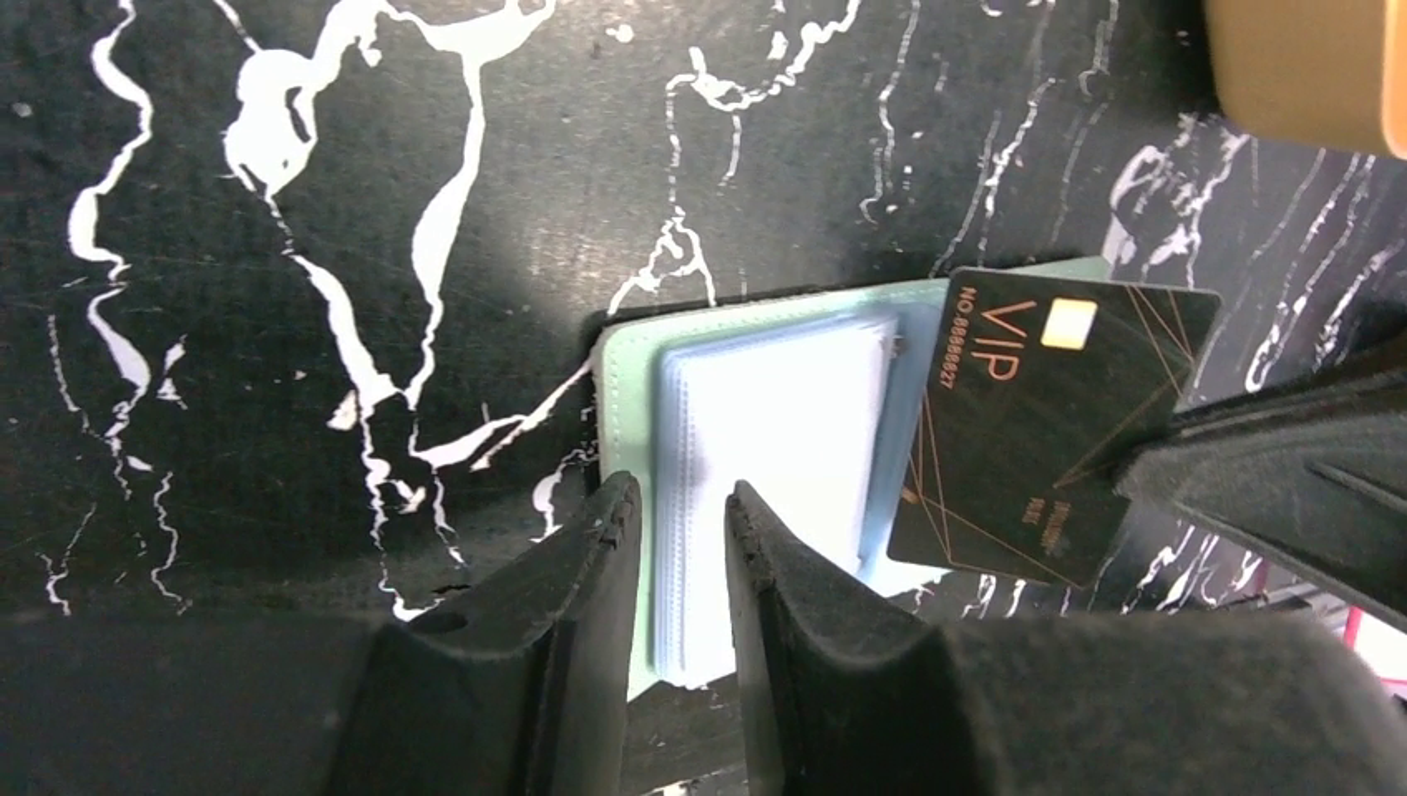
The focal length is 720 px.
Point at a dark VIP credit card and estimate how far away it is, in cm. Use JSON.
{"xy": [1067, 352], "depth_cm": 15.4}
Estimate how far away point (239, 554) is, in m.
0.131
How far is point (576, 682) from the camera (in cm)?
7.2
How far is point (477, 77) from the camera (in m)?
0.115
